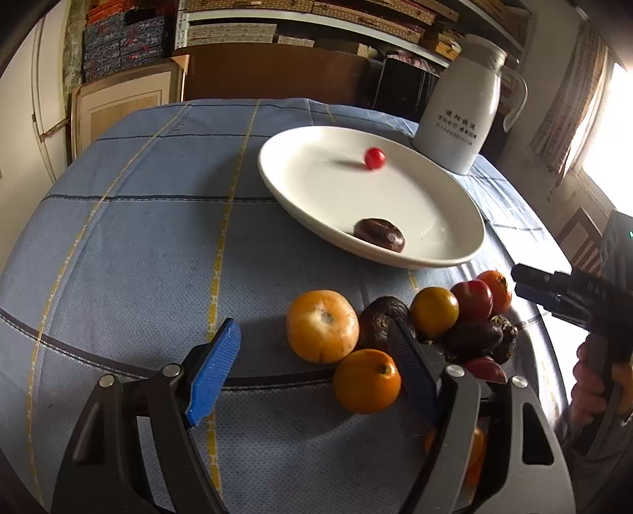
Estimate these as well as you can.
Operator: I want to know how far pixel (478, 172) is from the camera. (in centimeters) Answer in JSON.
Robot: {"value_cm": 44.6}
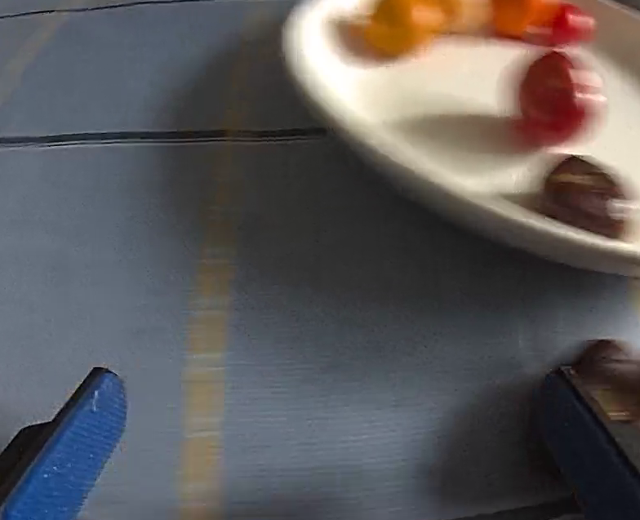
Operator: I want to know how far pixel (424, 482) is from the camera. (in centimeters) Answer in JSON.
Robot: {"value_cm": 12.5}
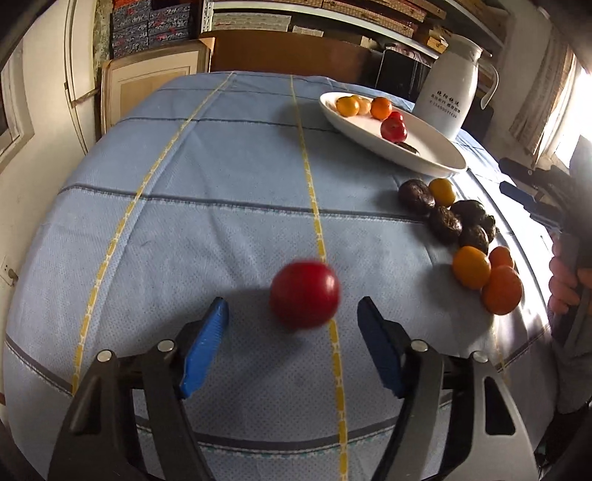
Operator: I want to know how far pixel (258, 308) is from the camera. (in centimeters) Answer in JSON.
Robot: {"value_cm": 12.8}
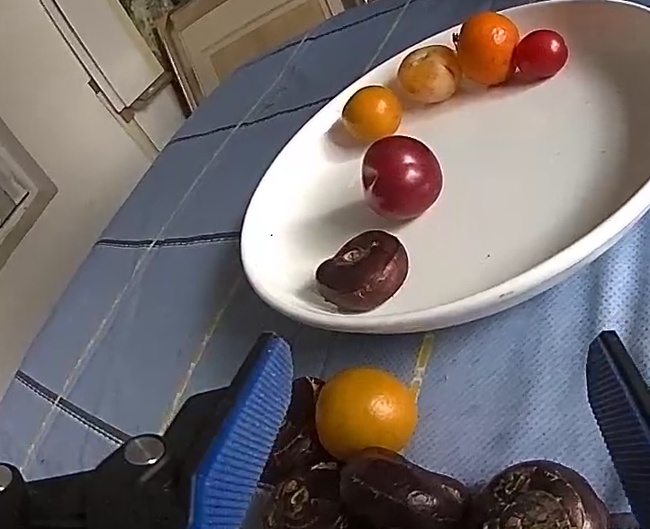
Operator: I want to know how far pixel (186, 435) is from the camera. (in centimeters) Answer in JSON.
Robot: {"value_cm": 9.1}
